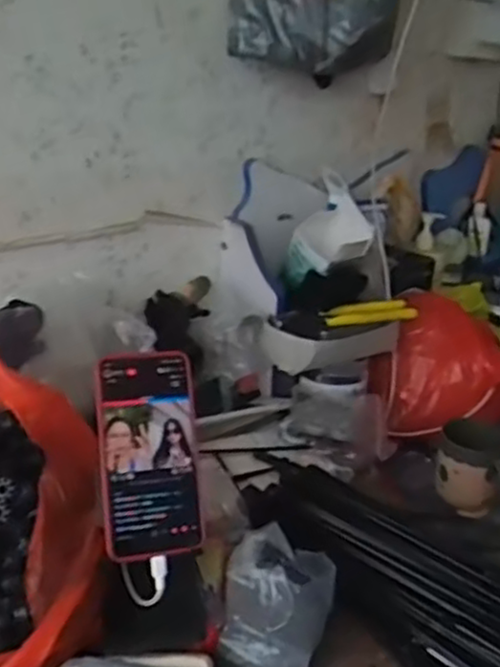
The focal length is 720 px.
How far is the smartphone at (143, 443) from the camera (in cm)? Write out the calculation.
Edge pixels: (141, 353), (155, 556)
Real span across the line of sight ≈ 16.6 cm
Span in the image = √((155 − 141)² + (556 − 353)²) = 203 px
Distance from the camera = focal length × real span ÷ span in the image = 720 × 16.6 ÷ 203 = 58.9 cm
